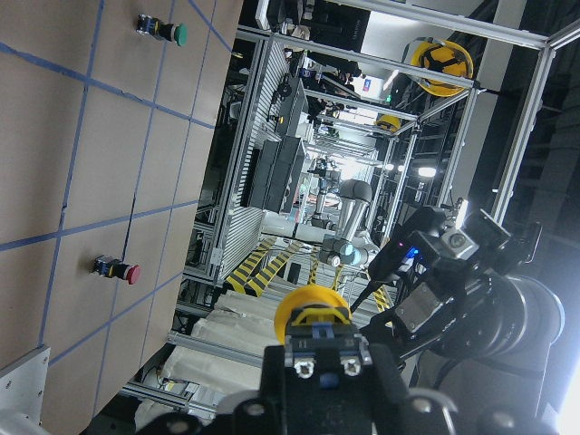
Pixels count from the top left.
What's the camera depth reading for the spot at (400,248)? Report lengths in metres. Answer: 0.379
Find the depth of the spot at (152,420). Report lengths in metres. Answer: 0.104
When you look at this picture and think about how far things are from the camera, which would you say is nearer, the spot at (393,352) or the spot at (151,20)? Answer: spot at (393,352)
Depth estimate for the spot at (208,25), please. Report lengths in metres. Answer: 1.066
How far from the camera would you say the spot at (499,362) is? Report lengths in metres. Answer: 0.404
